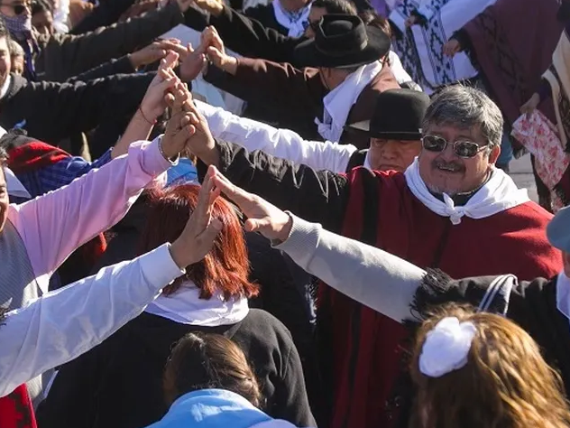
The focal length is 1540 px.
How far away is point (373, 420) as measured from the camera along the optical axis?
478 cm

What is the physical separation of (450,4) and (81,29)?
2687mm

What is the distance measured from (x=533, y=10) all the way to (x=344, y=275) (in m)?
6.14

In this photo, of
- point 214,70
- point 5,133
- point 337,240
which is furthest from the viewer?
point 214,70

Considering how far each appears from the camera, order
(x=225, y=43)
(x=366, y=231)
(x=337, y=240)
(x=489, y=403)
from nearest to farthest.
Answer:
(x=489, y=403), (x=337, y=240), (x=366, y=231), (x=225, y=43)

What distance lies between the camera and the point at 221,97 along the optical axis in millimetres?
8686

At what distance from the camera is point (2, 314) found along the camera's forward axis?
3.62 metres

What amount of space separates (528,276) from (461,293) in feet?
2.64

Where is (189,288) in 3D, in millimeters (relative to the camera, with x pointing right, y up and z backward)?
(-258, -202, -4162)

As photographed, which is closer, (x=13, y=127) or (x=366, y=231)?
(x=366, y=231)

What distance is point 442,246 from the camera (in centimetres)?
455

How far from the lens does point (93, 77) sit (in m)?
7.21

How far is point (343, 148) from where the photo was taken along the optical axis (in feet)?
19.1

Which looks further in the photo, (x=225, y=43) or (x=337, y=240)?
(x=225, y=43)

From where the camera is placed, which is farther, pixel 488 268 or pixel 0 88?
pixel 0 88

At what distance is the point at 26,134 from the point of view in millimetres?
6359

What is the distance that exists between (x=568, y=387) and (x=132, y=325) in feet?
4.33

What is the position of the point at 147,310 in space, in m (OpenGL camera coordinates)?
(-0.38, -0.27, -4.23)

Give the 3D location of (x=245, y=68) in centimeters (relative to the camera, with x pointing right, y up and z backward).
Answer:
(-18, 68, -713)

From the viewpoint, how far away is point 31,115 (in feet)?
21.7

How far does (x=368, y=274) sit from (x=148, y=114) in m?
1.42

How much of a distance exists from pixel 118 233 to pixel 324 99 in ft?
6.02

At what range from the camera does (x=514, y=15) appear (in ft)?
31.9
